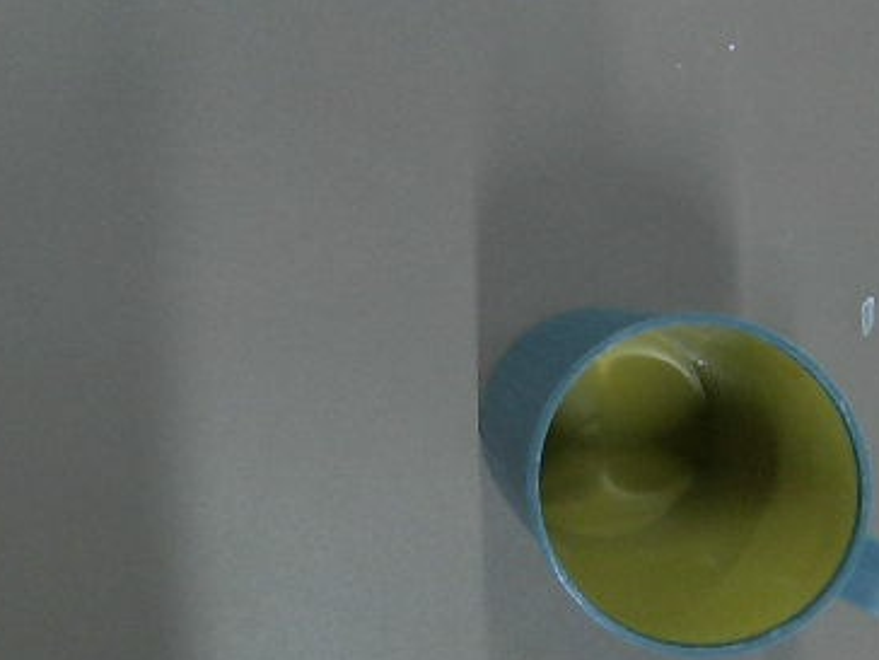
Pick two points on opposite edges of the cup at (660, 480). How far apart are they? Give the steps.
Real span ≈ 8.6 cm
Endpoints: (519, 518), (857, 428)
Span in pixels = √((857 - 519)² + (518 - 428)²) = 350 px
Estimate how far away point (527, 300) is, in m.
0.37
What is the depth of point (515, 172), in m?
0.37
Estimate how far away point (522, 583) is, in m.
0.36
